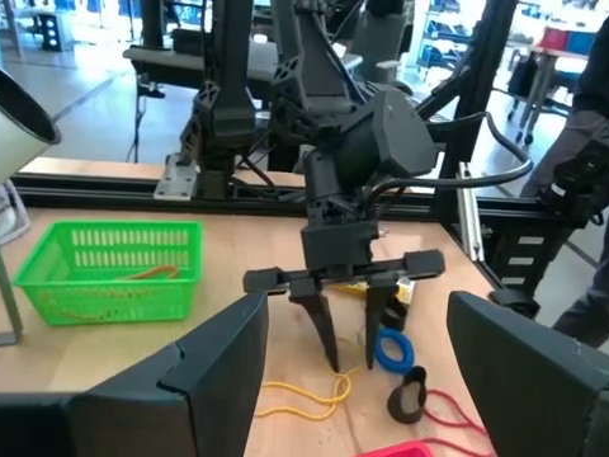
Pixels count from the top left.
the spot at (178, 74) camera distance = 94.2 centimetres
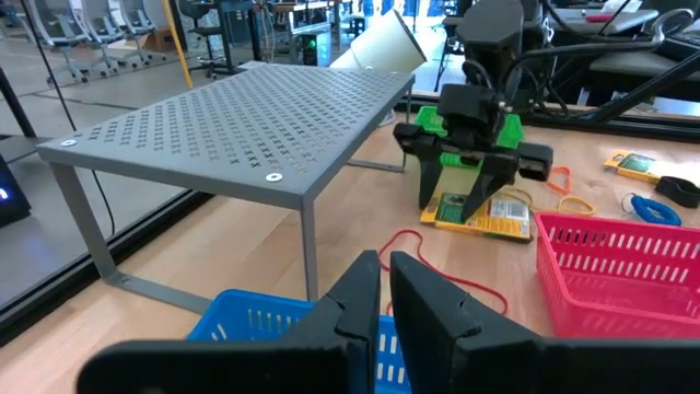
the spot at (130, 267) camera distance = 34.4 centimetres
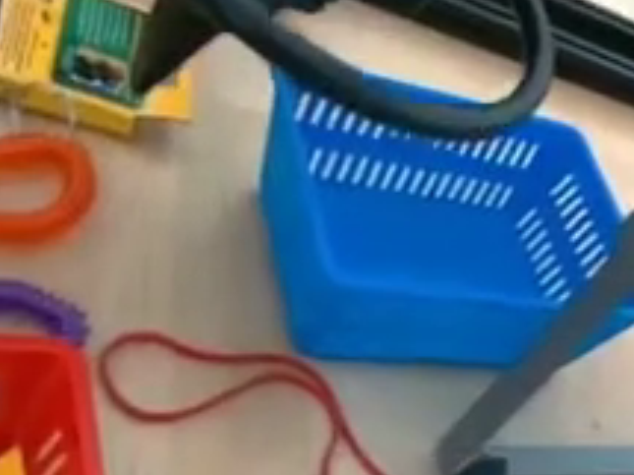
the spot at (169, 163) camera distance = 40.6 centimetres
